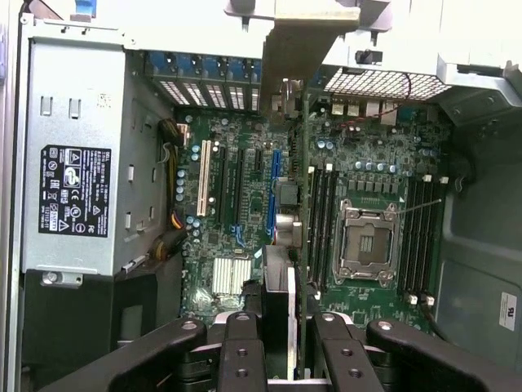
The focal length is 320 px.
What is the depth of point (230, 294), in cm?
37.6
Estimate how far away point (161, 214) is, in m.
0.350
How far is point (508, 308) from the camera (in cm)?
28.0
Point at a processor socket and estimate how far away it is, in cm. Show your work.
Location: (367, 233)
Opposite edges: (363, 278), (369, 210)
Size in pixels = √((369 - 363)² + (278 - 210)²) = 68 px
Physical size ≈ 8.2 cm
Distance = focal length · physical size / size in pixels = 320 · 8.2 / 68 = 38.6 cm
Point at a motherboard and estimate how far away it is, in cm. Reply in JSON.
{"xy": [378, 180], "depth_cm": 37.9}
